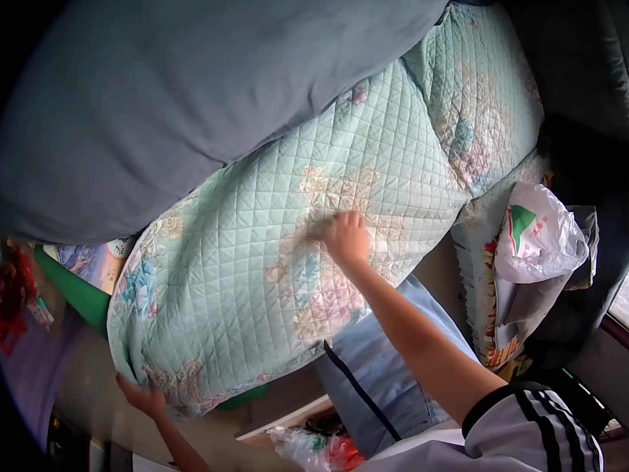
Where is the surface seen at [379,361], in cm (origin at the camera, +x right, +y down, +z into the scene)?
(14.0, 28.7, 48.7)

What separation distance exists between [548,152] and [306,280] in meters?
1.18

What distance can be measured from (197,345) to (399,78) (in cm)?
76.2

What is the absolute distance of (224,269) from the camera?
44.2 centimetres

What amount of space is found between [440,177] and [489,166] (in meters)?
0.23

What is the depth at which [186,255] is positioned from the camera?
16.47 inches

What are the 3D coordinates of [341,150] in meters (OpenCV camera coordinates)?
(0.051, -0.174, 0.471)

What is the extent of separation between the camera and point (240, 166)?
43.4cm

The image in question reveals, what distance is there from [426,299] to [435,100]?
586mm

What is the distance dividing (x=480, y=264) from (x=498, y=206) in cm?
25.7

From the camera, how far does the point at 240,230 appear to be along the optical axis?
428 mm

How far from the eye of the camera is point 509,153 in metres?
0.60

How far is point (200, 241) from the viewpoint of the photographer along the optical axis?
0.40m

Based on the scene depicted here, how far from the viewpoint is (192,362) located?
1.467ft

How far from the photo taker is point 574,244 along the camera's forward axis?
51.5 centimetres

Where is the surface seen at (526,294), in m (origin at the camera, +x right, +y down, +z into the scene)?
(0.960, 0.268, 0.767)

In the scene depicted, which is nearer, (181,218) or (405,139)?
(181,218)

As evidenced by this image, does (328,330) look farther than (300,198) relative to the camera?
Yes

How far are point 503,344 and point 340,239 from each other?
1582 millimetres

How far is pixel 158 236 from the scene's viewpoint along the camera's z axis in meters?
0.38
